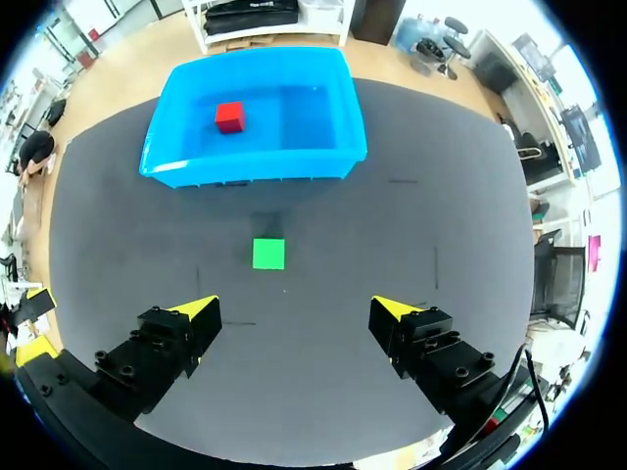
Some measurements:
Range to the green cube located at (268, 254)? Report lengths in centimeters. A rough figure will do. 20 centimeters
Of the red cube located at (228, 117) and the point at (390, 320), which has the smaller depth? the point at (390, 320)
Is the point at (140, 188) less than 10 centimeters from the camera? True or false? false
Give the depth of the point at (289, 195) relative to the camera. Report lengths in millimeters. 235 millimeters
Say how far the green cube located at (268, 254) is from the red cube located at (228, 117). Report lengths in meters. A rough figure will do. 0.17 meters
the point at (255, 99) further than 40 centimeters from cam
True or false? false
